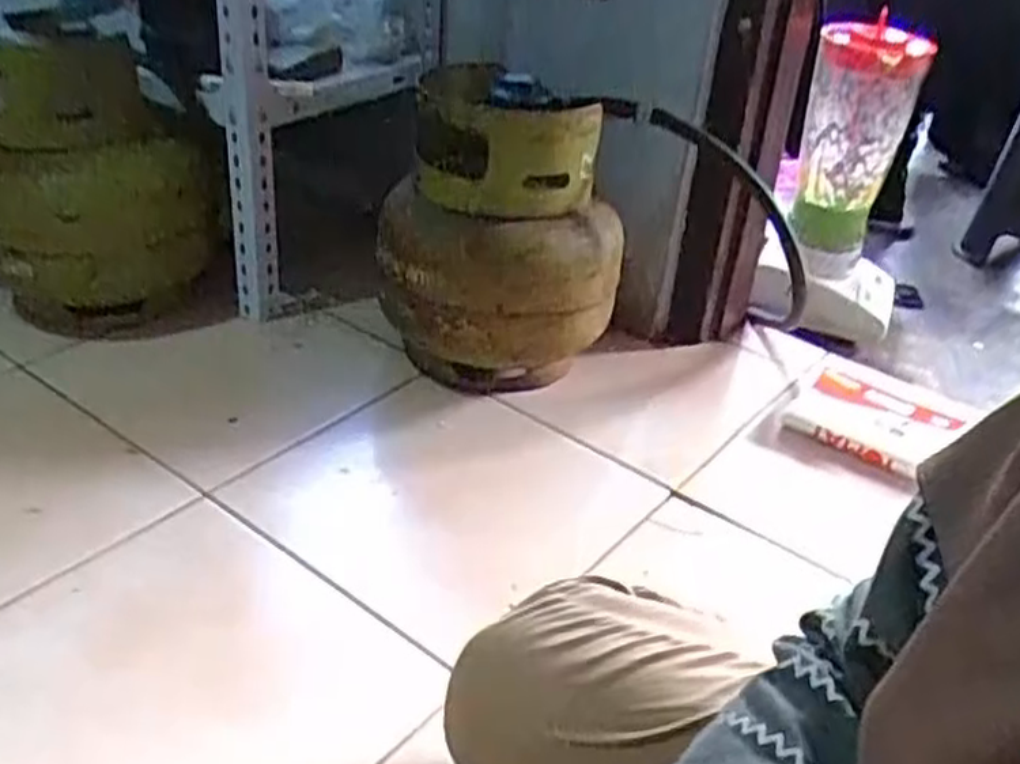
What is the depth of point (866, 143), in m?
1.02
